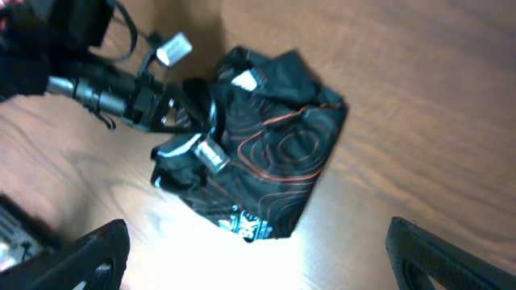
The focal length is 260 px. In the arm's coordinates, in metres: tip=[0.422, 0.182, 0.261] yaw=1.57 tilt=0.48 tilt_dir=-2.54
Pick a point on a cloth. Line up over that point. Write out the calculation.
Cloth: pixel (285, 117)
Where the gripper would land: (311, 163)
Error right in the picture: about -0.033 m
Error up in the picture: about 0.060 m
Picture right, in the arm's axes = (cos(yaw), sin(yaw)) = (cos(1.57), sin(1.57)) = (0.001, 1.000)
Picture up, in the arm's axes = (-sin(yaw), cos(yaw)) = (-1.000, 0.001)
Move = error right * picture right + error up * picture up = -0.033 * (0.001, 1.000) + 0.060 * (-1.000, 0.001) = (-0.060, -0.033) m
Target = tip + move = (0.422, 0.182) + (-0.060, -0.033) = (0.362, 0.149) m
Distance to move = sqrt((-0.060)^2 + (-0.033)^2) = 0.068 m
Lined up to begin with (within 0.02 m)? 0.068 >= 0.02, so no
